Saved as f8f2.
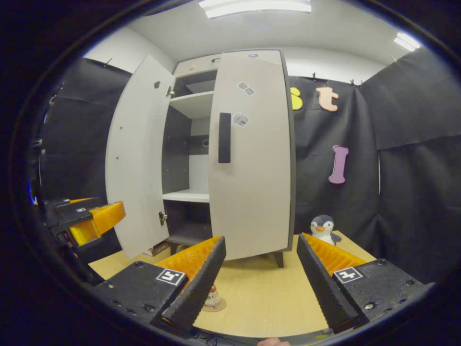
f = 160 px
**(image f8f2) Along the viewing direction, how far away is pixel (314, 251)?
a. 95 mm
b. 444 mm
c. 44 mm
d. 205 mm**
a.

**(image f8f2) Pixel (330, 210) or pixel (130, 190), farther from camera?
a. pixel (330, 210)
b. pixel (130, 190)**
a.

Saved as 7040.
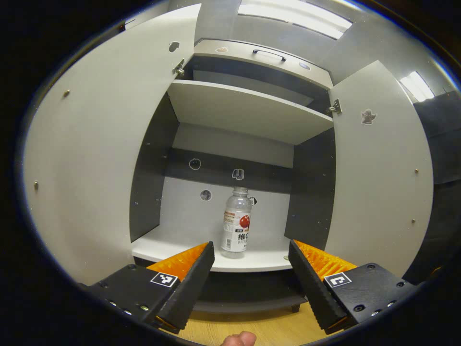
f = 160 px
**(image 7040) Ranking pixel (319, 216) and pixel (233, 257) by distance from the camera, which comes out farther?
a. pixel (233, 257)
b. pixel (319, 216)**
b.

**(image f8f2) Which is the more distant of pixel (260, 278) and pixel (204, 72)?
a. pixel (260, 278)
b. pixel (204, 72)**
b.

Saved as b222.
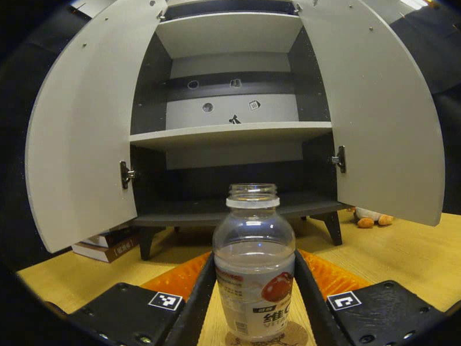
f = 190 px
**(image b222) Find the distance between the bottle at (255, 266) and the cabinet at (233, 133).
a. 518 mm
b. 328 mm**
b.

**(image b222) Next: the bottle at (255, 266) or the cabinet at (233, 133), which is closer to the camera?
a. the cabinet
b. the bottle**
b.

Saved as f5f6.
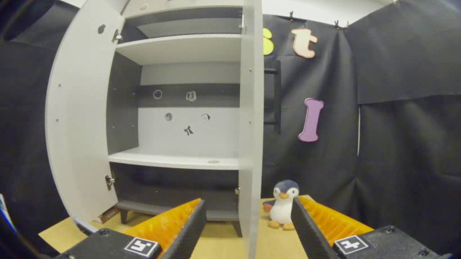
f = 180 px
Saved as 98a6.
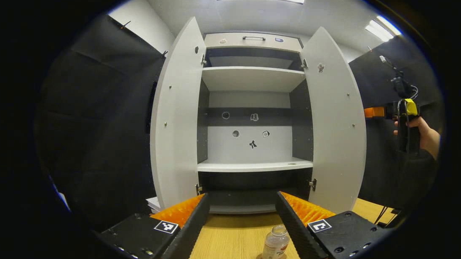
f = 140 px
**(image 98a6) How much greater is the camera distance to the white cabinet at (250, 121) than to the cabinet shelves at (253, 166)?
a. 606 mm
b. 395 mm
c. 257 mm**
c.

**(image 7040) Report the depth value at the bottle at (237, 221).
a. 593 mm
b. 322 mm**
b.

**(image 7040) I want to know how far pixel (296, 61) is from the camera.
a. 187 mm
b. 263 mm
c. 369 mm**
c.

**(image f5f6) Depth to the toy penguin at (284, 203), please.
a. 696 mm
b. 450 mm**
a.

